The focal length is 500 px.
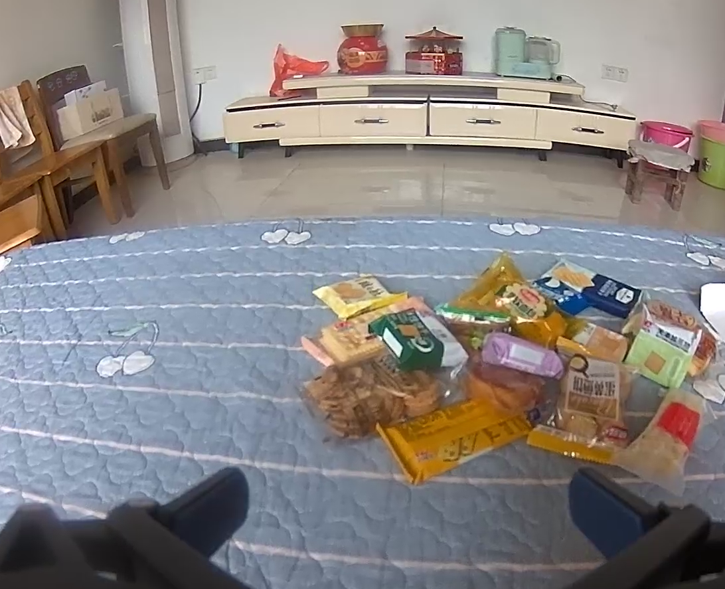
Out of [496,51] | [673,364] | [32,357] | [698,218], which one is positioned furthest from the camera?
[496,51]

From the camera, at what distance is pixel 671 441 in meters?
0.280

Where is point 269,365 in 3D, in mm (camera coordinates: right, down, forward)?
(-84, 62, 437)

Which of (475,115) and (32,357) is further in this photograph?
(475,115)

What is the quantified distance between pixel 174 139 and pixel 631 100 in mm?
2723

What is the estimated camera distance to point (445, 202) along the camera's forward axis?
2.091 m

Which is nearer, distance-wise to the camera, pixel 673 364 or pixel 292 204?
pixel 673 364

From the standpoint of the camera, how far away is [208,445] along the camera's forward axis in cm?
36.1

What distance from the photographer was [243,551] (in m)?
0.281

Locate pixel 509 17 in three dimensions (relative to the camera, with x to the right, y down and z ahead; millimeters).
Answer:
(773, -1594, 2401)

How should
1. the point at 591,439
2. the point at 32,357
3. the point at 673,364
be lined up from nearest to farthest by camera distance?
the point at 591,439 → the point at 673,364 → the point at 32,357

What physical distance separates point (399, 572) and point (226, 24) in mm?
3105

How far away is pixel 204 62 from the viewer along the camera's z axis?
2755 mm

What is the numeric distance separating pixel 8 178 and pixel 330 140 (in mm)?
1694

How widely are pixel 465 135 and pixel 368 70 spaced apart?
0.646m

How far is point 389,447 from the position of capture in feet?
1.096

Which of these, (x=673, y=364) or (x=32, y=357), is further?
(x=32, y=357)

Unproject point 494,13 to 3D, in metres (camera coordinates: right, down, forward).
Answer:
(0.690, -1.612, 2.406)

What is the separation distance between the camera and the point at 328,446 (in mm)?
353

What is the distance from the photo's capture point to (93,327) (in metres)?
0.519

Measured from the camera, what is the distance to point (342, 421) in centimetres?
35.5

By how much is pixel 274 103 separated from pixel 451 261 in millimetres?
2391

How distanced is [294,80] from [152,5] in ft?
3.268
